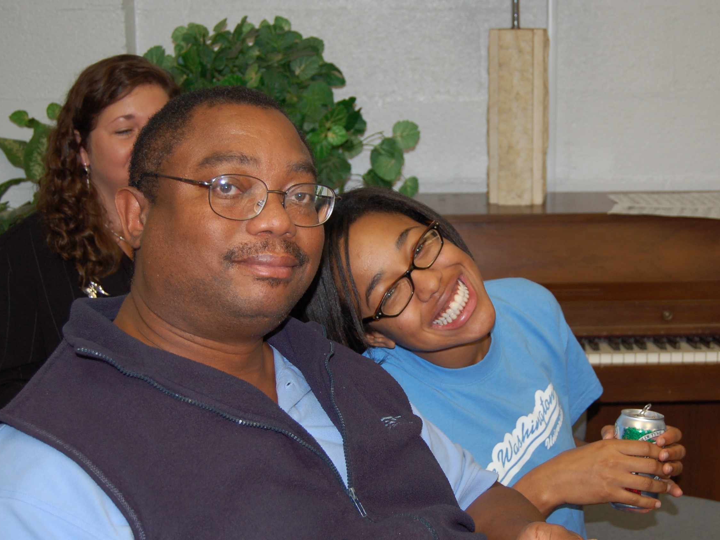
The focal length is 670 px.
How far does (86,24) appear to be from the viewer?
7.72 feet

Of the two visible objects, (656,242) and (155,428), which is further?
(656,242)

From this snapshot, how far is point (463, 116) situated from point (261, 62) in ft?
2.91

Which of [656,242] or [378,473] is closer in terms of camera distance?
[378,473]

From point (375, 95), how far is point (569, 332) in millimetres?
1521

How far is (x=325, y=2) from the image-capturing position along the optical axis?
263 cm

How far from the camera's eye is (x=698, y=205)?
220cm

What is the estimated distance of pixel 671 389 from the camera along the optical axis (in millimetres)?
2028

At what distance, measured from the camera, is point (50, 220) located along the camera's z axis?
67.4 inches

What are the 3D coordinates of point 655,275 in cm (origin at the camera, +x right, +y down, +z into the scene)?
(96, 2, 217)

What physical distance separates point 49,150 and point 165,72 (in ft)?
1.22

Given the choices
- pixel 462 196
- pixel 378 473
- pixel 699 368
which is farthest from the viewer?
pixel 462 196

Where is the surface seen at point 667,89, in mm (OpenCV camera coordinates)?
(1226, -720, 2655)

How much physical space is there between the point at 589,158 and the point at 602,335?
92cm

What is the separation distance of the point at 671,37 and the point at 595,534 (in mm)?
2004

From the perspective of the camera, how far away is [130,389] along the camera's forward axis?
751 mm

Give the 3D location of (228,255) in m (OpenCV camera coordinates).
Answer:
(-0.15, -0.02, 0.79)

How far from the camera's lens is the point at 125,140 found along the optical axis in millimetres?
1736

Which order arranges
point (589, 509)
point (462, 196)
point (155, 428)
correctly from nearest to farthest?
point (155, 428), point (589, 509), point (462, 196)

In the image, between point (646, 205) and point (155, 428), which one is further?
point (646, 205)

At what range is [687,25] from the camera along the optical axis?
8.54 feet

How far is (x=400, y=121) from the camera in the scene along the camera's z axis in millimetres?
2419

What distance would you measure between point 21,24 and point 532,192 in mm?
1852
